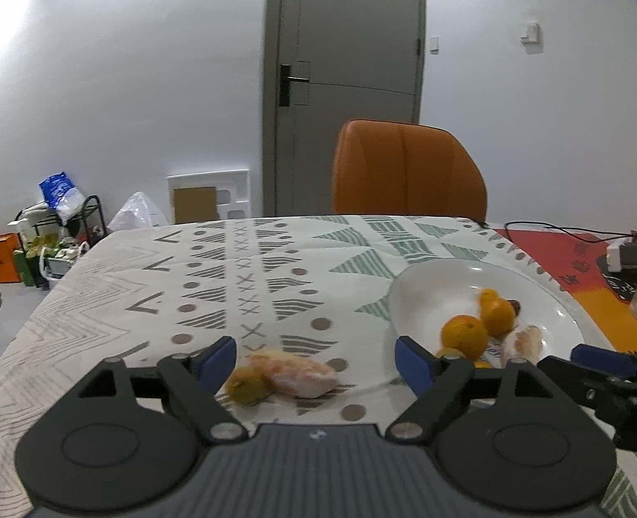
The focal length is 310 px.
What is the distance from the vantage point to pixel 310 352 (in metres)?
0.250

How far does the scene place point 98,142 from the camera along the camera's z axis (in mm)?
1319

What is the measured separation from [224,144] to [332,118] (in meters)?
0.594

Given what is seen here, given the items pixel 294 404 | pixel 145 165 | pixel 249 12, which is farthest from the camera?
pixel 145 165

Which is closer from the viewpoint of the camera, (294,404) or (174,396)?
(174,396)

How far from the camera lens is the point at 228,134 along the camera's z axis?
1.489 m

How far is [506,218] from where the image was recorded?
1.058 metres

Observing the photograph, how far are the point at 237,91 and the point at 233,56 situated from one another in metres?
0.199

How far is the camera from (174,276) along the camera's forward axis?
0.336 meters

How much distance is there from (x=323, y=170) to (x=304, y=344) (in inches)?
60.21

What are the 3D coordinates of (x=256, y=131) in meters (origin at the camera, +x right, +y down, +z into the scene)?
(-0.329, -0.677, 1.510)

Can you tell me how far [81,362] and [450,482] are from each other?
0.954 feet

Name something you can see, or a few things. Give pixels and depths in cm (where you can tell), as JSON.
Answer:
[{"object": "small greenish fruit", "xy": [247, 385], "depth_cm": 19.5}, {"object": "plate", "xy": [436, 290], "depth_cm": 30.2}, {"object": "charger block", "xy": [626, 255]}, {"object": "orange chair", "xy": [407, 170], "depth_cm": 79.1}]

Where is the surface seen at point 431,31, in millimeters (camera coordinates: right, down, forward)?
(633, -1286, 1293)

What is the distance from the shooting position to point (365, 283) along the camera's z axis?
13.25 inches

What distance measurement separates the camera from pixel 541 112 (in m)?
0.771

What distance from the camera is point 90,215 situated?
1.441 m

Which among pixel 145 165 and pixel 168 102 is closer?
pixel 168 102
